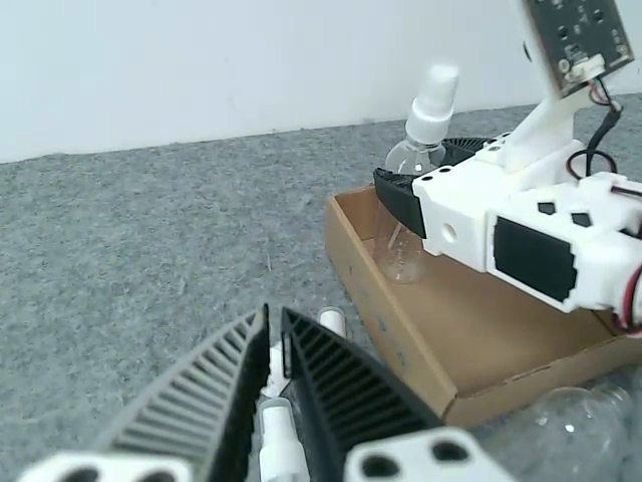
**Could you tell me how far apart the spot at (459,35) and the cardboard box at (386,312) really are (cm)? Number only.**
31.0

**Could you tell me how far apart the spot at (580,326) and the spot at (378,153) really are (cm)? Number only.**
22.1

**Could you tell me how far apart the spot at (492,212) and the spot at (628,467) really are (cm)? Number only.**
17.0

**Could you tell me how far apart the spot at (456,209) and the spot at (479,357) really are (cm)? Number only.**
13.4

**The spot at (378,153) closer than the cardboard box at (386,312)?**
No

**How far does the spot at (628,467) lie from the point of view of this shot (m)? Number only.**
0.230

